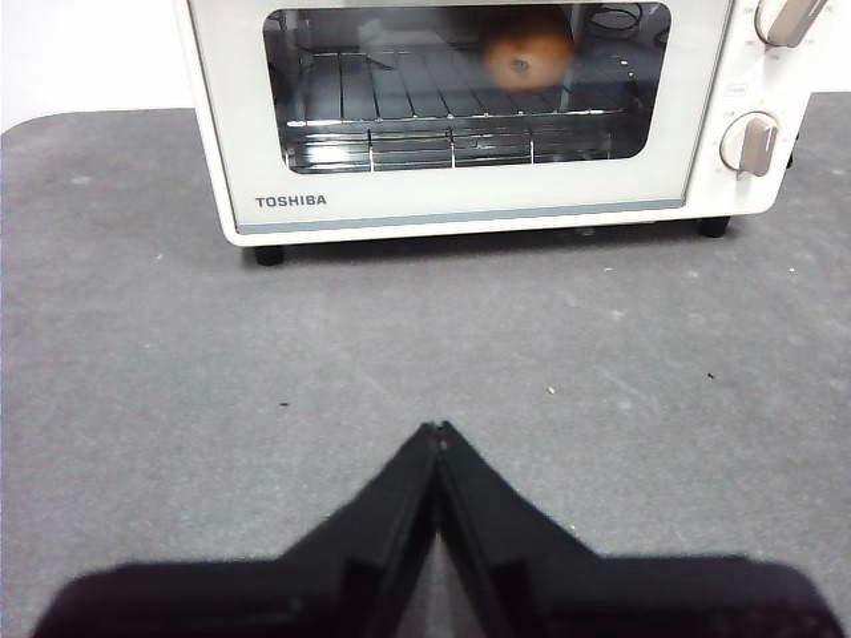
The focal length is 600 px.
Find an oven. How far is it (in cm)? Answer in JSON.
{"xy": [479, 193], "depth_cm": 38.2}
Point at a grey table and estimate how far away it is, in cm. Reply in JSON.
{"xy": [201, 371], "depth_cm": 32.0}
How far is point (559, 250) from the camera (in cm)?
42.5
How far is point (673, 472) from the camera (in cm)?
26.3
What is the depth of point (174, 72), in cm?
69.2
